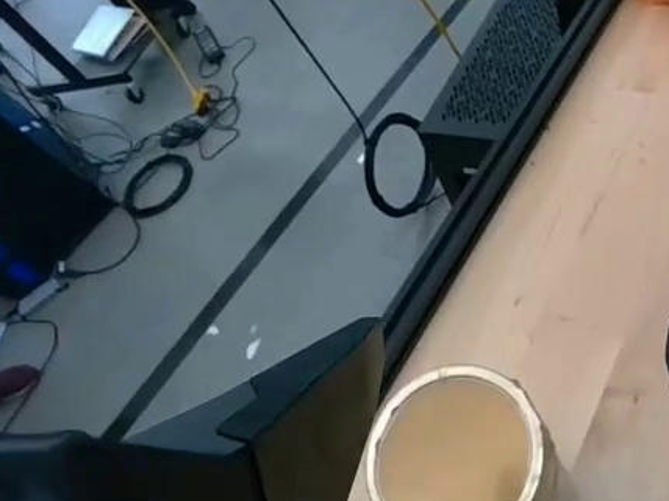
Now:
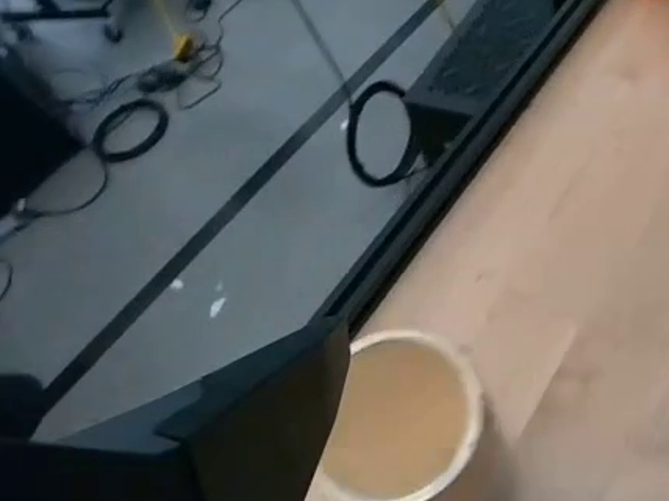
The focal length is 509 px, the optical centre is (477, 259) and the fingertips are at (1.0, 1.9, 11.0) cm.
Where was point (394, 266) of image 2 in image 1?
[430, 301]
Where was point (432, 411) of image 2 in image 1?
[493, 448]
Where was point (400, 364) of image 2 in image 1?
[456, 403]
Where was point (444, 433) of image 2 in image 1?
[508, 468]
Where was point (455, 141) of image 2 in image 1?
[480, 166]
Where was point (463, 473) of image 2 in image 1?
out of view
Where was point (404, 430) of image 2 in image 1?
[467, 469]
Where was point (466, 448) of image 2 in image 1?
[531, 482]
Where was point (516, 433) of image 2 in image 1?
[571, 459]
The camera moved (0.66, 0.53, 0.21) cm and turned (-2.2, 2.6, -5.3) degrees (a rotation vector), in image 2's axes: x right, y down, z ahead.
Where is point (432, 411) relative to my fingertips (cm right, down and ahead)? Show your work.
In image 1: (493, 448)
Lens distortion: small
With the camera's turn undone = (493, 448) rotated by (2.2, -2.6, 5.3) degrees = (453, 426)
Parallax in x = 453 − 432 = 21 px
Pixels from centre = 453 − 477 = -24 px
Depth = (focal length × move right − pixels from centre × move ahead) ÷ parallax = (509 × 0.66 − (-24) × 0.21) ÷ 21 = (335.94 − (-5.04)) ÷ 21 = 340.98 ÷ 21 = 16.2 cm
Right of the camera = (x − centre x) × depth ÷ focal length = (432 − 477) × 16.2 ÷ 509 = -1.4 cm
Down from the camera = (y − centre y) × depth ÷ focal length = (411 − 259) × 16.2 ÷ 509 = 4.8 cm
From the fingertips = (right, down, depth) − fingertips = (-1.4, 4.8, 16.2) − (1.0, 1.9, 11.0) = (-2.4, 2.9, 5.2) cm
Would closing now pinch that exact spot? no
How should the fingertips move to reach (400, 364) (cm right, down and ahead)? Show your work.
In image 1: (456, 403)
Lens distortion: small
With the camera's turn undone = (456, 403) rotated by (2.2, -2.6, 5.3) degrees = (421, 379)
Parallax in x = 421 − 400 = 21 px
Pixels from centre = 421 − 477 = -56 px
Depth = (focal length × move right − pixels from centre × move ahead) ÷ parallax = (509 × 0.66 − (-56) × 0.21) ÷ 21 = (335.94 − (-11.76)) ÷ 21 = 347.7 ÷ 21 = 16.6 cm
Right of the camera = (x − centre x) × depth ÷ focal length = (400 − 477) × 16.6 ÷ 509 = -2.5 cm
Down from the camera = (y − centre y) × depth ÷ focal length = (364 − 259) × 16.6 ÷ 509 = 3.4 cm
From the fingertips = (right, down, depth) − fingertips = (-2.5, 3.4, 16.6) − (1.0, 1.9, 11.0) = (-3.5, 1.5, 5.6) cm
Would closing now pinch that exact spot? no
